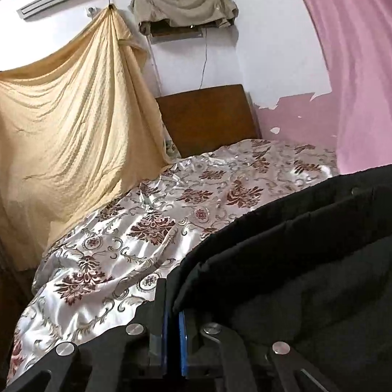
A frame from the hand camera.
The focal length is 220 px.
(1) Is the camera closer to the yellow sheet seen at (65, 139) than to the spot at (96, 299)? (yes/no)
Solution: no
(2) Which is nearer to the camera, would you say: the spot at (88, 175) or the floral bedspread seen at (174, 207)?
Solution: the floral bedspread seen at (174, 207)
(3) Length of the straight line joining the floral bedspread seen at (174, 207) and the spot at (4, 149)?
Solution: ~41.7 in
